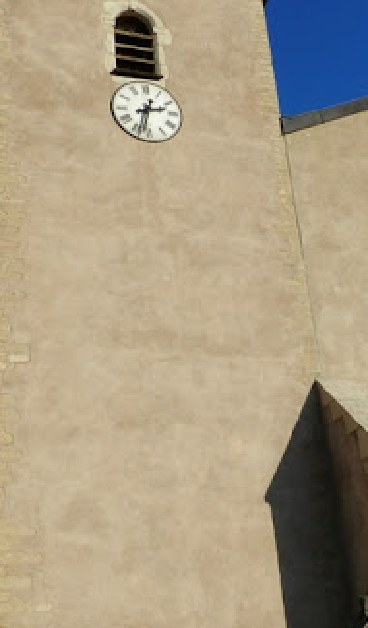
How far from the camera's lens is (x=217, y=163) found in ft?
36.0

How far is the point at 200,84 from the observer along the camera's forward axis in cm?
1151

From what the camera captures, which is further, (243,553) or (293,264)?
(293,264)

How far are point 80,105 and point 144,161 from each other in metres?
1.10

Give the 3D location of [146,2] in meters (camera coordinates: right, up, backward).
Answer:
(-0.53, 4.34, -11.93)

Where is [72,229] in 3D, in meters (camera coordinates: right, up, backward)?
(-1.29, 0.98, -9.85)

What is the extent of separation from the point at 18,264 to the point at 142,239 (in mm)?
1547

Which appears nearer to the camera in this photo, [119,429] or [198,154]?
[119,429]

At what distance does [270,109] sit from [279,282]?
268 centimetres

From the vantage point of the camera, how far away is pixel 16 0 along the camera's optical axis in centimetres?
1117

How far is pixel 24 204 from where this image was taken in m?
9.78

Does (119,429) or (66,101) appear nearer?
(119,429)

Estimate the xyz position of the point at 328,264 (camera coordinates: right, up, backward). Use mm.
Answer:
(1780, 617, -10841)

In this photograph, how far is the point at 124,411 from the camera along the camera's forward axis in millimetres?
9114

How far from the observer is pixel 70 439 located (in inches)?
345

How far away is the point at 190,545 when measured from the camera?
8743 millimetres

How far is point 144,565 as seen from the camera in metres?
8.50

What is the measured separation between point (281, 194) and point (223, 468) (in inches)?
146

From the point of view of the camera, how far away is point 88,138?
1048cm

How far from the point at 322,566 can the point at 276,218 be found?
165 inches

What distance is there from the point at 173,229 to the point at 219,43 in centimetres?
331
